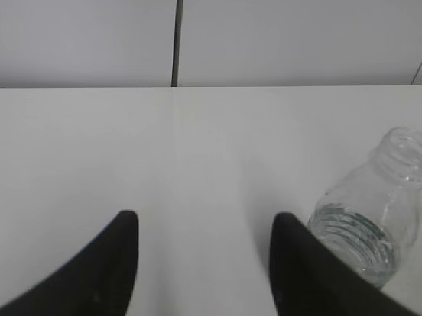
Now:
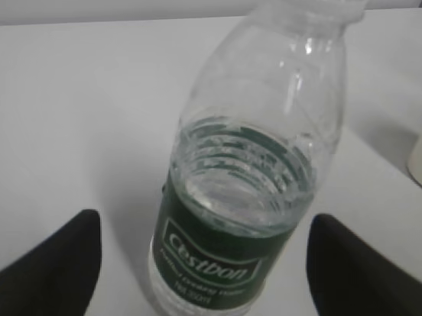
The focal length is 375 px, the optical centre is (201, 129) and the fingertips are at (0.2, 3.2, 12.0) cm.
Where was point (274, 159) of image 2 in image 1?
[375, 239]
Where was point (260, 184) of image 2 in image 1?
[364, 252]
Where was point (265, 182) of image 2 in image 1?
[367, 252]
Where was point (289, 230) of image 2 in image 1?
[379, 286]
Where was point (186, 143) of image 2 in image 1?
[317, 216]
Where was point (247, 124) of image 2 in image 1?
[360, 212]
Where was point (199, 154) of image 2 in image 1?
[324, 224]
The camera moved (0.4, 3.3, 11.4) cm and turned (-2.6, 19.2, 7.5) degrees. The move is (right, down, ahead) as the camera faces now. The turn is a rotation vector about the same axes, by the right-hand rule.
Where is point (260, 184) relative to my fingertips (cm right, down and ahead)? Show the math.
Same point in image 1: (364, 252)
Lens distortion: small, but the parallax is too slight for a reliable depth
Depth ~ 12.7 cm
Right of the camera = (x - centre x) * depth / focal length = (260 - 201) * 12.7 / 375 = 2.0 cm
Down from the camera = (y - centre y) * depth / focal length = (184 - 129) * 12.7 / 375 = 1.9 cm
Offset = (right, down, depth) - fingertips = (2.0, 1.9, 12.7) - (0.2, 3.2, 12.0) = (1.8, -1.3, 0.7) cm
Between the fingers? maybe
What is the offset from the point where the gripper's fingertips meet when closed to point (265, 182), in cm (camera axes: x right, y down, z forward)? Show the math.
Same point in image 1: (367, 252)
Lens distortion: small, but the parallax is too slight for a reliable depth
Depth ~ 12.7 cm
Right of the camera = (x - centre x) * depth / focal length = (265 - 201) * 12.7 / 375 = 2.2 cm
Down from the camera = (y - centre y) * depth / focal length = (182 - 129) * 12.7 / 375 = 1.8 cm
Offset = (right, down, depth) - fingertips = (2.2, 1.8, 12.7) - (0.2, 3.2, 12.0) = (2.0, -1.4, 0.7) cm
Between the fingers? maybe
